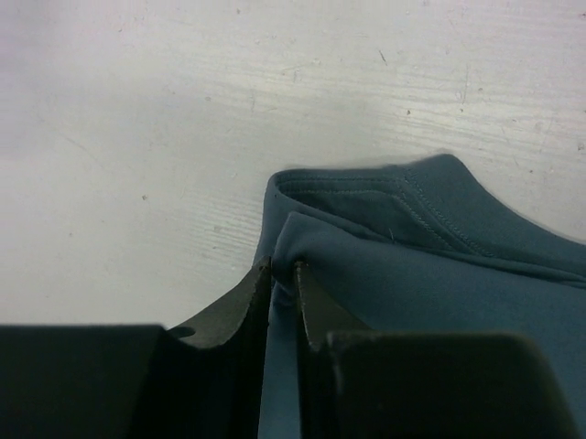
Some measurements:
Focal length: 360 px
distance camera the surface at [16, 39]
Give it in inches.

Roughly 7.3 in

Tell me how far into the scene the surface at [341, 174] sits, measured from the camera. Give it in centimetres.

Roughly 17.2 cm

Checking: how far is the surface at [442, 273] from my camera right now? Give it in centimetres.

Roughly 16.7 cm

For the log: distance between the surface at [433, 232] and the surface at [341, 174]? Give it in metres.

Roughly 0.051 m

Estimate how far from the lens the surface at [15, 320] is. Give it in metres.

Roughly 0.232 m

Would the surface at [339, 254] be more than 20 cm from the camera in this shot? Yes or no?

No

